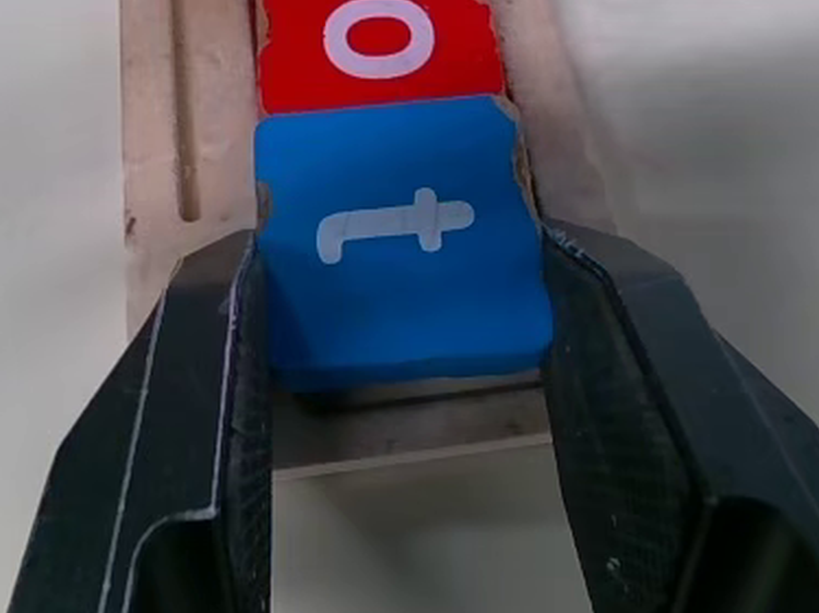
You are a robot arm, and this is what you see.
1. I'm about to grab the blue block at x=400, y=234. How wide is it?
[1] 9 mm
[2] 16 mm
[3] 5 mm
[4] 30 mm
[4]
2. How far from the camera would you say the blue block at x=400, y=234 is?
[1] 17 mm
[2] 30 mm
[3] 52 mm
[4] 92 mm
[4]
